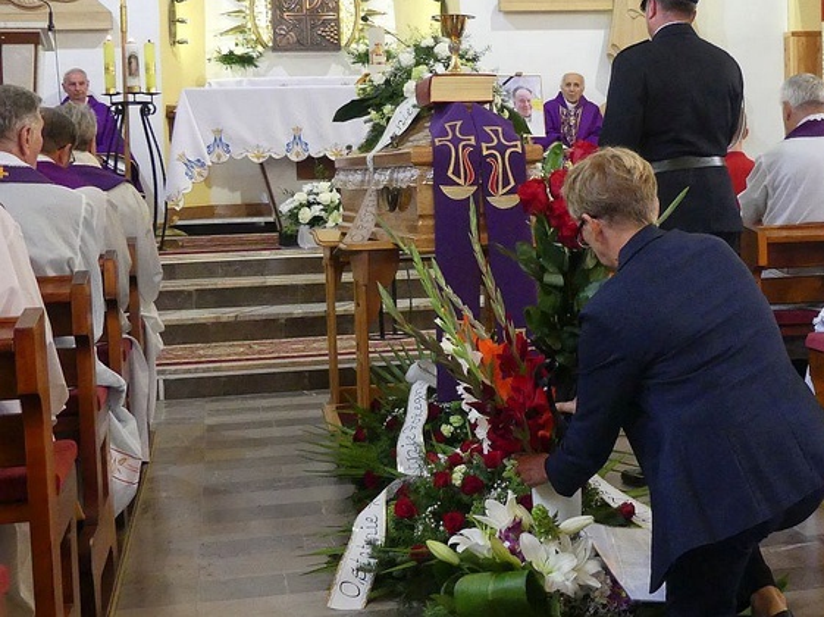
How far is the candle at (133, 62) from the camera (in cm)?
900.8
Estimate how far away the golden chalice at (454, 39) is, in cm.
587.1
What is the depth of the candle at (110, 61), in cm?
857.8
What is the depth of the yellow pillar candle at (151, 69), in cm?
896.1
